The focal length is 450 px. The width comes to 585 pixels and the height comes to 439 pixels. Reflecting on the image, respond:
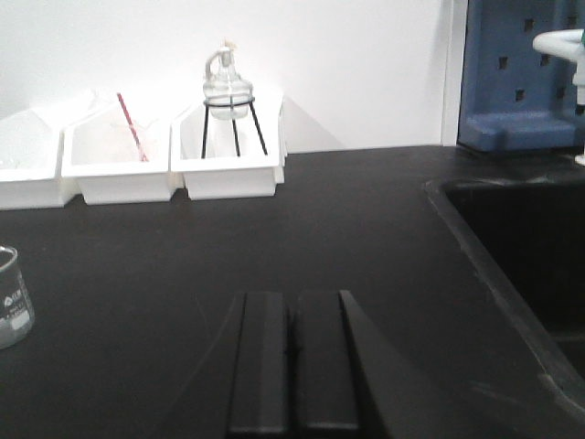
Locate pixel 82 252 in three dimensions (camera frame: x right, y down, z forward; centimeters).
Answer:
(-25.1, 5.7, 54.7)

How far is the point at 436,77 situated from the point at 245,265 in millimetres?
538

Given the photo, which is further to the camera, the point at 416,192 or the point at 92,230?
the point at 416,192

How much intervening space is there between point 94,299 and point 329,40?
0.57 metres

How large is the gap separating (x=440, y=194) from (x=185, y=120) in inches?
15.58

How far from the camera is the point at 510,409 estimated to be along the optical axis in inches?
12.37

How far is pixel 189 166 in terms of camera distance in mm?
636

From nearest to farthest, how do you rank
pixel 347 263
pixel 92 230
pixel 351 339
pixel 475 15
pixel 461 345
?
1. pixel 351 339
2. pixel 461 345
3. pixel 347 263
4. pixel 92 230
5. pixel 475 15

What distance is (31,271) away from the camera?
0.52 metres

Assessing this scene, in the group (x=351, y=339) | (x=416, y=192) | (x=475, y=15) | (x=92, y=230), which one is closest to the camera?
(x=351, y=339)

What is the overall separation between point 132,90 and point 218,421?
84.3 cm

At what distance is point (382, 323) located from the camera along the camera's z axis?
405 millimetres

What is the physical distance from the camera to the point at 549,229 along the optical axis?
27.91 inches

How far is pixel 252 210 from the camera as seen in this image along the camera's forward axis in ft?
2.10

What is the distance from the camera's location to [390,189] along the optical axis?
687mm

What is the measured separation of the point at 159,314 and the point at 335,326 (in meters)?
0.37

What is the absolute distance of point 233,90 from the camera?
670mm

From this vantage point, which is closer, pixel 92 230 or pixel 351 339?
pixel 351 339

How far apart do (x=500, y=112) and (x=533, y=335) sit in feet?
1.82

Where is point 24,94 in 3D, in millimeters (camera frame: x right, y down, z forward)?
(-487, -202, 829)

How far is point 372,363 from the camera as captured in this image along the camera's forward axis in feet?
0.28

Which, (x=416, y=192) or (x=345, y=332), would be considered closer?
(x=345, y=332)

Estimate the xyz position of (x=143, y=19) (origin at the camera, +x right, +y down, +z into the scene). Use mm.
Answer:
(-252, -317, 776)
